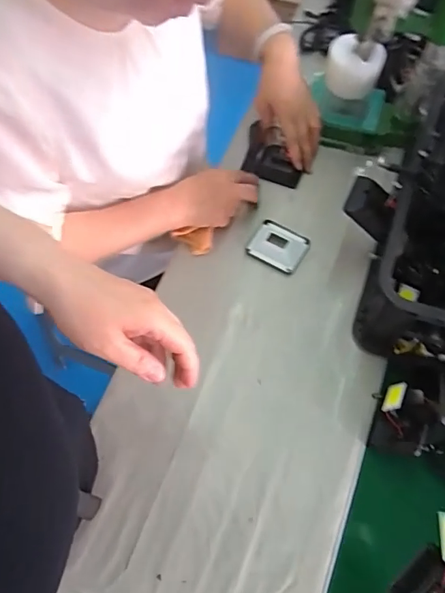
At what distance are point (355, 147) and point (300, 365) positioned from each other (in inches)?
15.87

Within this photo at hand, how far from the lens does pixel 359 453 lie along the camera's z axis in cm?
54.0

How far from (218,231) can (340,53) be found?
0.33m

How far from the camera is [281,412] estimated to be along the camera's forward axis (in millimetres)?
566

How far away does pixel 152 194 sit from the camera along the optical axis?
0.66 m

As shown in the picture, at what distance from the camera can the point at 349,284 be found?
2.137ft

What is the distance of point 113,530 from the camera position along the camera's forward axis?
0.50 metres

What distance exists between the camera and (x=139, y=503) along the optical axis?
1.688 ft

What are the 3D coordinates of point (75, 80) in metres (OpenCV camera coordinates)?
(-0.150, -0.218, 0.499)

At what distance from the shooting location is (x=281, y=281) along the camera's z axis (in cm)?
66.4

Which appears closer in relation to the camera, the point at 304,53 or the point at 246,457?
the point at 246,457

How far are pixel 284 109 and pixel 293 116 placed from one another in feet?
0.07

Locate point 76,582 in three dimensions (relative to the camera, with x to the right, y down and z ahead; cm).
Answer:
(-16.4, 32.2, 47.4)

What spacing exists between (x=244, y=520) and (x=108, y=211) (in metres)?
0.45

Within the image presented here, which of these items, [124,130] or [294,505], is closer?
[294,505]

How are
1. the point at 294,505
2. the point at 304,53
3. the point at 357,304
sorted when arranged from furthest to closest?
the point at 304,53 > the point at 357,304 > the point at 294,505

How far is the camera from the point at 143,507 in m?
0.51

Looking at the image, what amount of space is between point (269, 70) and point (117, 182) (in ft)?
0.94

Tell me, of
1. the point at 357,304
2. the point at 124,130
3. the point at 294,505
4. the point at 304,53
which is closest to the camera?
the point at 294,505

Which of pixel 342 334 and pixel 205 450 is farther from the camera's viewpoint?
pixel 342 334

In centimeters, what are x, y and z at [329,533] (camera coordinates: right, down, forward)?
(12.4, 27.4, 48.6)

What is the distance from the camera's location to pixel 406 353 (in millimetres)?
580

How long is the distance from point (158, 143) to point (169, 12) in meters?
0.18
